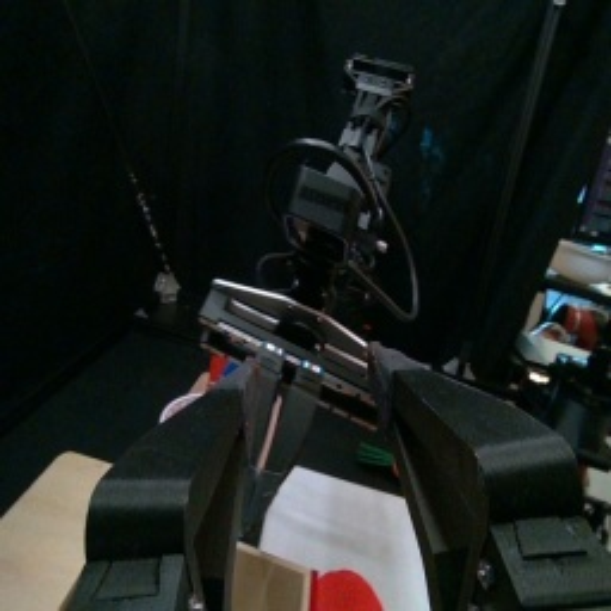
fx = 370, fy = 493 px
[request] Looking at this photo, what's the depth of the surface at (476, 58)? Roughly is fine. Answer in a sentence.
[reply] It's roughly 764 mm from the lens.
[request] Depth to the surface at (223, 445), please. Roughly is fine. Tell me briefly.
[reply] Estimated at 96 mm.
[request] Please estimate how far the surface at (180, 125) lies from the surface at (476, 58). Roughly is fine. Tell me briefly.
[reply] Around 628 mm.
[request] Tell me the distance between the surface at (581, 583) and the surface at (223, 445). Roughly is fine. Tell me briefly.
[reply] 77 mm or so.
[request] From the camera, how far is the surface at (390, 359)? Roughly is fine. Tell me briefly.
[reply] Maybe 126 mm.
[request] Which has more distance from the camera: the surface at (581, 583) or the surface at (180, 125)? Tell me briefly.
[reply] Probably the surface at (180, 125).
